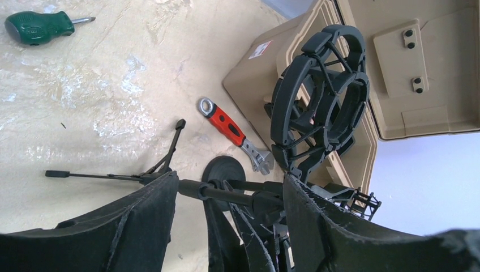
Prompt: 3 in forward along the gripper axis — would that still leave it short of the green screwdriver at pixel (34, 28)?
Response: yes

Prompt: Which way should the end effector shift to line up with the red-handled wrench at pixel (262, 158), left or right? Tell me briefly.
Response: The red-handled wrench at pixel (262, 158) is positioned to the gripper's right.

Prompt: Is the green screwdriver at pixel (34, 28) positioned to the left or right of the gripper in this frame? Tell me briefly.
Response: To line up with the green screwdriver at pixel (34, 28), the gripper must shift left.

